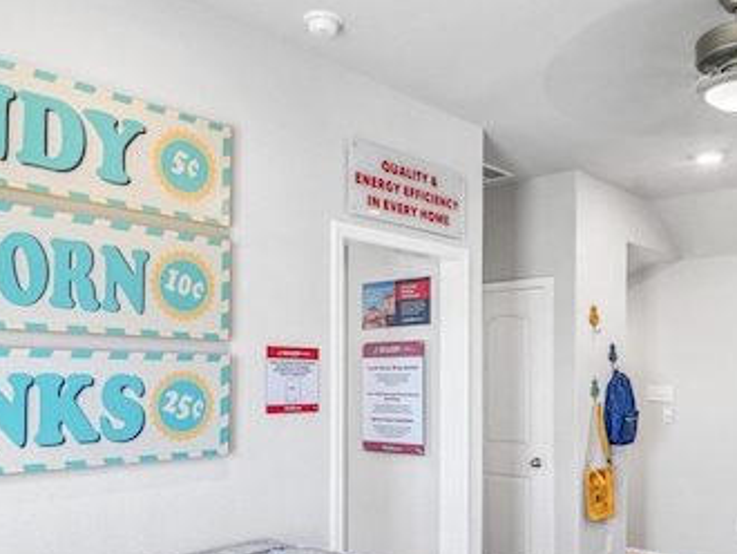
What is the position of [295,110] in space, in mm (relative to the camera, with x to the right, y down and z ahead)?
(-266, -636, 3094)

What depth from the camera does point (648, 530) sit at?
18.0 ft

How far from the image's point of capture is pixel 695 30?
9.15 feet

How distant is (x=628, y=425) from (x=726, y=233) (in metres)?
1.64

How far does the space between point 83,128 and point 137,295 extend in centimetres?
53

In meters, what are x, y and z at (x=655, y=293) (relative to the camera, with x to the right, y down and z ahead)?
(2.28, 0.13, 5.68)

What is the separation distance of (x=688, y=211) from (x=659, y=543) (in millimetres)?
2578

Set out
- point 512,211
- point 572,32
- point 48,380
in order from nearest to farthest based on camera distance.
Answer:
1. point 48,380
2. point 572,32
3. point 512,211

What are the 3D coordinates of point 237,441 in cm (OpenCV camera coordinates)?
(-46, 60, 272)

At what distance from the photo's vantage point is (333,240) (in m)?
3.11

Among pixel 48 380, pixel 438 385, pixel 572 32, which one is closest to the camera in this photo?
pixel 48 380

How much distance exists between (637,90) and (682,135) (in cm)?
69

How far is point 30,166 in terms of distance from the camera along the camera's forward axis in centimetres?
236

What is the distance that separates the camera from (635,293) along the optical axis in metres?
5.81

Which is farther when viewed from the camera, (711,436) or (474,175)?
(711,436)

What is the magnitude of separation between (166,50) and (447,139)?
144 centimetres

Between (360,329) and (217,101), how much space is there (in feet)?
5.86

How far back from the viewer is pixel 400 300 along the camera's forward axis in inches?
160

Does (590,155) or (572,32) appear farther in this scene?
(590,155)

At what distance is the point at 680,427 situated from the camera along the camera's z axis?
17.7ft

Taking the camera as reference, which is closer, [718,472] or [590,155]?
[590,155]

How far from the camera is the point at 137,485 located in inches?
97.0

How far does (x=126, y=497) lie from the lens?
7.99ft
